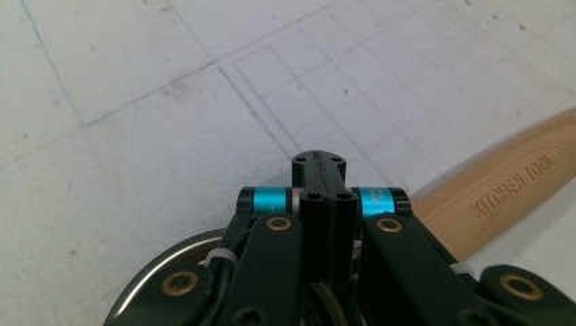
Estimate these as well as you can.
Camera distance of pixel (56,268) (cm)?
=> ~10.1 centimetres
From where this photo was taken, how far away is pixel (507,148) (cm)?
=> ~11.8 centimetres
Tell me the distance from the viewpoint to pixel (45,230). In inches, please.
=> ~4.2 inches
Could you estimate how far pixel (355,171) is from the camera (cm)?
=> ~11.7 centimetres
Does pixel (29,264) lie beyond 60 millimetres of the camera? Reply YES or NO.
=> YES
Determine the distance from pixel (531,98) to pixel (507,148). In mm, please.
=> ~35 millimetres
